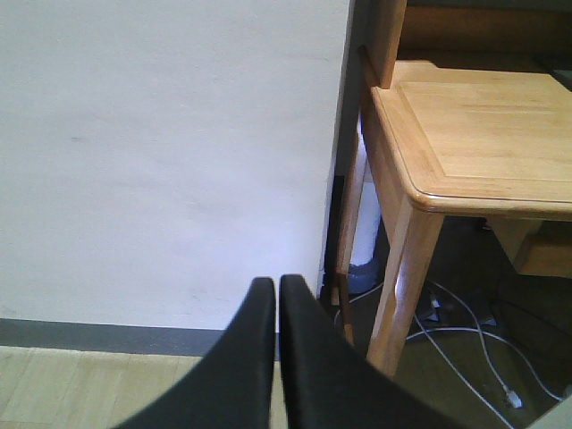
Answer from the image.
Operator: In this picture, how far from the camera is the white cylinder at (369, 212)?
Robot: ~118.1 cm.
